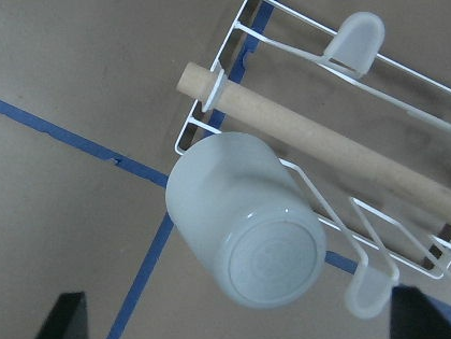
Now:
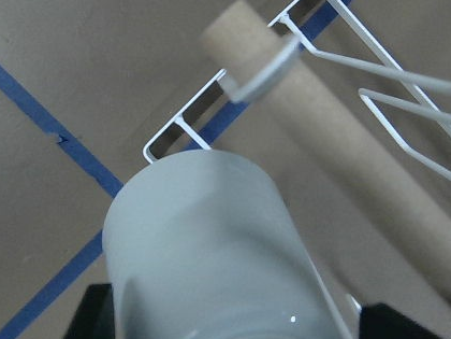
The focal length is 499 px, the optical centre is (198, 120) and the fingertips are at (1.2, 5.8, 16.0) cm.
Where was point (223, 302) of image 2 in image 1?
[242, 216]
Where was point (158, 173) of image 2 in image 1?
[187, 160]
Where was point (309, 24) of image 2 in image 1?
[256, 21]
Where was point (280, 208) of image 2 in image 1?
[268, 156]
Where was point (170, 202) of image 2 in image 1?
[200, 175]
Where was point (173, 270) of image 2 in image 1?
[213, 210]
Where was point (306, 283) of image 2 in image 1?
[287, 193]
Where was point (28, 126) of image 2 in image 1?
[92, 160]
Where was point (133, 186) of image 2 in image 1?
[175, 173]
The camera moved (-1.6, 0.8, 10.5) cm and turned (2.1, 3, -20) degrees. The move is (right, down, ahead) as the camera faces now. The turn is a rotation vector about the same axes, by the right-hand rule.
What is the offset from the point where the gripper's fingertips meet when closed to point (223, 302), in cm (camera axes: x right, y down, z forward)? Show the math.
Match in image 1: (242, 216)
Lens distortion: small
Corrected for the turn = (242, 216) rotated by (-2.1, -3, 20) degrees = (178, 239)
Parallax in y = 239 − 302 = -63 px
Pixels from centre = 239 − 120 = 119 px
Depth = (focal length × move down − pixels from centre × move ahead) / parallax = (499 × 0.8 − 119 × 10.5) / (-63) = (399.2 − 1249.5) / (-63) = -850.3 / (-63) = 13.5 cm
Right of the camera = (x − centre x) × depth / focal length = (223 − 198) × 13.5 / 499 = 0.7 cm
Down from the camera = (y − centre y) × depth / focal length = (302 − 120) × 13.5 / 499 = 4.9 cm
From the fingertips = (right, down, depth) − fingertips = (0.7, 4.9, 13.5) − (1.2, 5.8, 16.0) = (-0.5, -0.9, -2.5) cm
Is that point where the fingertips would close? maybe
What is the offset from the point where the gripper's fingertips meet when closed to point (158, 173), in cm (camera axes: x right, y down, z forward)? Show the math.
Match in image 1: (187, 160)
Lens distortion: small
Corrected for the turn = (187, 160) rotated by (-2.1, -3, 20) degrees = (145, 168)
Parallax in x = 145 − 158 = -13 px
Pixels from centre = 145 − 198 = -53 px
Depth = (focal length × move right − pixels from centre × move ahead) / parallax = (499 × (-1.6) − (-53) × 10.5) / (-13) = (-798.4 − (-556.5)) / (-13) = -241.9 / (-13) = 18.6 cm
Right of the camera = (x − centre x) × depth / focal length = (158 − 198) × 18.6 / 499 = -1.5 cm
Down from the camera = (y − centre y) × depth / focal length = (173 − 120) × 18.6 / 499 = 2.0 cm
From the fingertips = (right, down, depth) − fingertips = (-1.5, 2.0, 18.6) − (1.2, 5.8, 16.0) = (-2.7, -3.8, 2.6) cm
Is that point where the fingertips would close? no
